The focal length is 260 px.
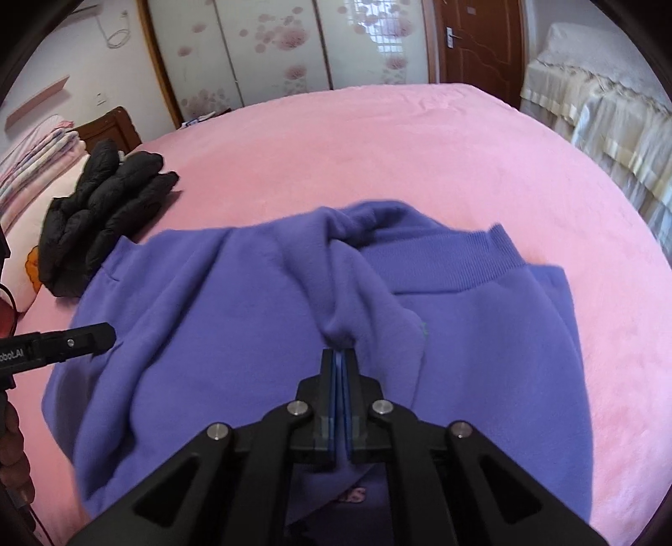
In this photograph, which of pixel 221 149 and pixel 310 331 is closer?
pixel 310 331

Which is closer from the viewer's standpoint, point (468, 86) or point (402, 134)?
point (402, 134)

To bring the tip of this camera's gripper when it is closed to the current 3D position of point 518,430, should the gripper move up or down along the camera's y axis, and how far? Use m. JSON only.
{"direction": "down", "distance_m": 0.035}

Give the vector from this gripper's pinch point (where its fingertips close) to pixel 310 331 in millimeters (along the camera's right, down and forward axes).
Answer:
(-16, -13, 9)

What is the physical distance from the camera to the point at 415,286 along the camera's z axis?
0.528 feet

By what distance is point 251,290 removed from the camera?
16.3cm

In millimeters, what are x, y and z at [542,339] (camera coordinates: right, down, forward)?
(120, 30, 114)

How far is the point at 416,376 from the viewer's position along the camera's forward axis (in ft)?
0.356

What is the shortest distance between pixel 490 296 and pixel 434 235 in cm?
6.5

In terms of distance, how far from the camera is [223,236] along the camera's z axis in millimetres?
197

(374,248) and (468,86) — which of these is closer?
(374,248)

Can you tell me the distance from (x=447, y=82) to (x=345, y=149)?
2324mm

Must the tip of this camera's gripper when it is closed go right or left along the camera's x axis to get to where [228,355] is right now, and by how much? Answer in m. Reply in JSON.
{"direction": "left", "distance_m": 0.065}

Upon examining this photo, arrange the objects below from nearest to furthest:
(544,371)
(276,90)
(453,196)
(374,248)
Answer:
(544,371), (374,248), (453,196), (276,90)

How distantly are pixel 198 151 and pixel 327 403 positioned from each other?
825mm

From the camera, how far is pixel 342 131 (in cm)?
45.0

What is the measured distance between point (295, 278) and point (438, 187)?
0.211 m

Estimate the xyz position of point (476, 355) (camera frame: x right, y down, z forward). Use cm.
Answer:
(7.6, 3.7, 12.2)

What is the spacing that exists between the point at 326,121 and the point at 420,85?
666mm

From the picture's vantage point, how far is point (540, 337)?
0.114 meters

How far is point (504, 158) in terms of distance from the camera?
30.0cm

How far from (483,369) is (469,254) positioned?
0.088 m

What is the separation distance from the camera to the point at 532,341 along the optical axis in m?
0.114

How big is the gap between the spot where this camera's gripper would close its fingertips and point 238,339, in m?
0.062

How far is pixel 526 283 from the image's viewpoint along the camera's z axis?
136 mm

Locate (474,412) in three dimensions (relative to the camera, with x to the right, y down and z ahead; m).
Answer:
(0.067, 0.061, 0.102)

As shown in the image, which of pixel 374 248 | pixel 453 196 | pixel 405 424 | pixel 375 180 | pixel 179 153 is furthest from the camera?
pixel 179 153
